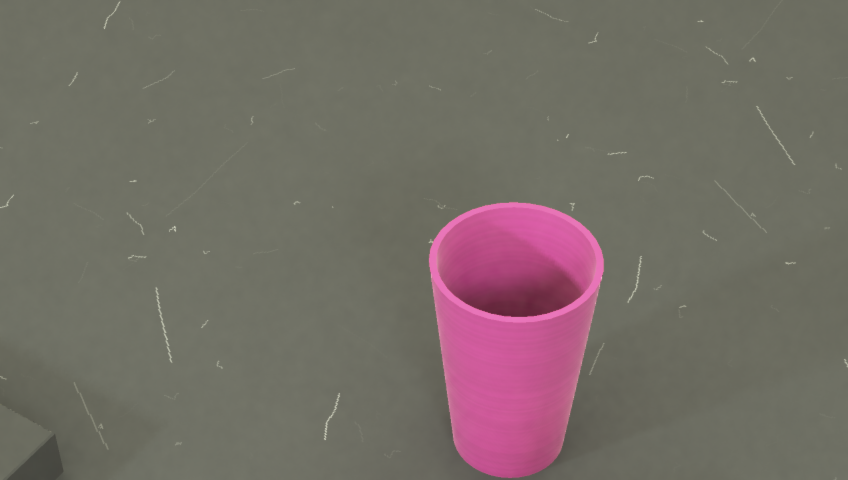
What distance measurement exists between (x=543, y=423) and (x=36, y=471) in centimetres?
22.1

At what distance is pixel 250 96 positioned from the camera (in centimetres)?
96.2

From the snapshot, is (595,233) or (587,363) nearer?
(587,363)

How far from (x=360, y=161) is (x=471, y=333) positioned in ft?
0.813

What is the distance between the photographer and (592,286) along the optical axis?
0.693 metres

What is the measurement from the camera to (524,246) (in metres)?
0.740

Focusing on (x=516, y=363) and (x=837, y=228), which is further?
(x=837, y=228)

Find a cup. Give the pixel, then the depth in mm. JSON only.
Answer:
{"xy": [513, 356], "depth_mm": 694}

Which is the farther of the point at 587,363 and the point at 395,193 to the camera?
the point at 395,193

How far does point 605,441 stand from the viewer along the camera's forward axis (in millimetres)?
775

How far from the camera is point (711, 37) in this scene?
100.2cm

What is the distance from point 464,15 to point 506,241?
0.311 m

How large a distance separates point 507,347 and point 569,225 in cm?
6.5

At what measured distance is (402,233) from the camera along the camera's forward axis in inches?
34.57

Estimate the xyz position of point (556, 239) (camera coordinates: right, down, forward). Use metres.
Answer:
(0.057, 0.000, 0.731)

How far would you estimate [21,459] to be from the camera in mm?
733

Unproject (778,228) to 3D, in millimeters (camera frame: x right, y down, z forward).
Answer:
(182, -6, 880)

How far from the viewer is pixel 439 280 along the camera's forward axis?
69.6cm
